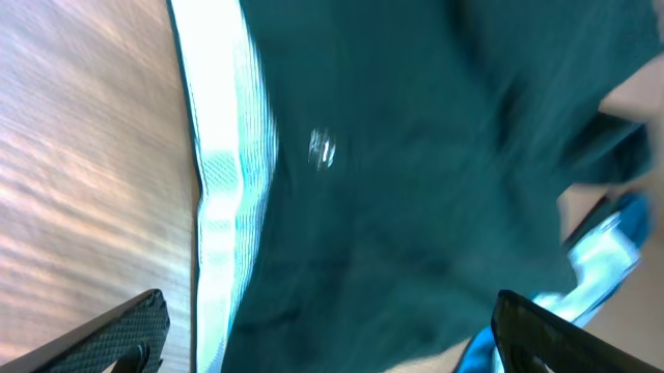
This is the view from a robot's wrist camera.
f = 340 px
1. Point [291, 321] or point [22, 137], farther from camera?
point [291, 321]
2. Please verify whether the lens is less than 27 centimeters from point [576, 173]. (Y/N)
N.
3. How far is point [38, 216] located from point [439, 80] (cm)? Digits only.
21.9
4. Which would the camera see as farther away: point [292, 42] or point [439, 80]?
point [439, 80]
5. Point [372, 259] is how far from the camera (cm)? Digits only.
25.9
